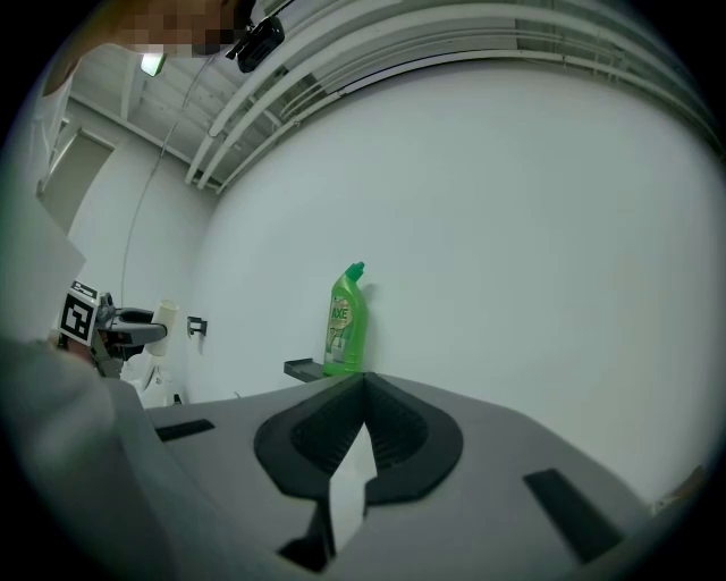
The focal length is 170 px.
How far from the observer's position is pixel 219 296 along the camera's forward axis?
82.1 centimetres

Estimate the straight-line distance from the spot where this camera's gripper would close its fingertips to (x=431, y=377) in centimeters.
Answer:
23.5

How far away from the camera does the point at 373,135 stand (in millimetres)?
532

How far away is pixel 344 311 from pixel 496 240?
326mm

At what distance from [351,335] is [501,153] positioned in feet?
1.851

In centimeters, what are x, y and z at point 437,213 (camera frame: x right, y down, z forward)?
(16.1, -16.2, 34.4)

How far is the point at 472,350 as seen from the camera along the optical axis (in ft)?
0.831

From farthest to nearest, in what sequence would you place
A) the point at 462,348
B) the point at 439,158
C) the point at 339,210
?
the point at 339,210, the point at 439,158, the point at 462,348

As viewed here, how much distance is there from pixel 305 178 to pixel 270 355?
0.720 m

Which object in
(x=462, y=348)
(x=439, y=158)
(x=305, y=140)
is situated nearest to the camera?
(x=462, y=348)

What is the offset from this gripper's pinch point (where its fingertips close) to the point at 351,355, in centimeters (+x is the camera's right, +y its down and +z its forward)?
(-1.7, 7.4, 19.7)

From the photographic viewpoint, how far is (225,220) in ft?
3.902

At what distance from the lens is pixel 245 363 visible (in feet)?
1.807

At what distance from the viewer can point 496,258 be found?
26.7 centimetres

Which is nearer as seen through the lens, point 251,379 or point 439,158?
point 439,158

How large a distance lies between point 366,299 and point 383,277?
6.0 centimetres

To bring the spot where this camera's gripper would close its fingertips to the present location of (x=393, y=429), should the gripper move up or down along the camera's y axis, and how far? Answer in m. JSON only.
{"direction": "down", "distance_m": 0.024}

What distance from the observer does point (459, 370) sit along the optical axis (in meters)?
0.254

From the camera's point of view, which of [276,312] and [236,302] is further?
[236,302]

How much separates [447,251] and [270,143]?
1.757 metres

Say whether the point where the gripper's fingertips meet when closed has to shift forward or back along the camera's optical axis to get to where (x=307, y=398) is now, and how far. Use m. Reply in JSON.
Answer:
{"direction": "back", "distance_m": 0.035}

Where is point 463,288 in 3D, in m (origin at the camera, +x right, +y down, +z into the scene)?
(0.180, 0.003, 0.286)

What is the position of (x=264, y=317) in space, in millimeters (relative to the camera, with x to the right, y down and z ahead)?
(-347, 105, 545)

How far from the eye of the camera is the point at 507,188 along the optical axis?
277 mm

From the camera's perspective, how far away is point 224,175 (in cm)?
158.5

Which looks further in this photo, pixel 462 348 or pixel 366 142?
pixel 366 142

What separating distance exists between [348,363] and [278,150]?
1538mm
